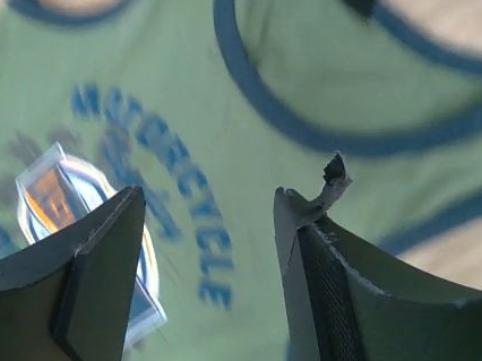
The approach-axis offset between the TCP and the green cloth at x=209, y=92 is 16.0 centimeters.
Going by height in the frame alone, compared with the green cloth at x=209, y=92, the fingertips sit lower.
